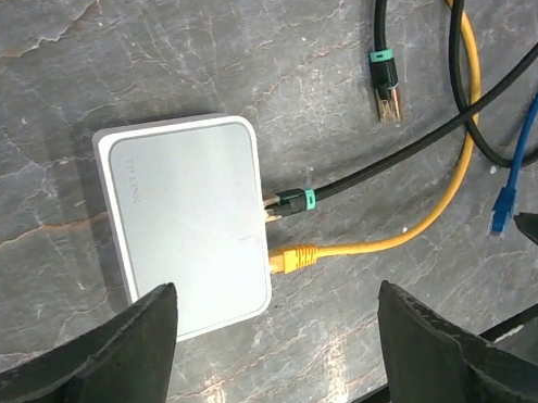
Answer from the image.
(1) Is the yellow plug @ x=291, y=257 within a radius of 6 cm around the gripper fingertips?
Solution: No
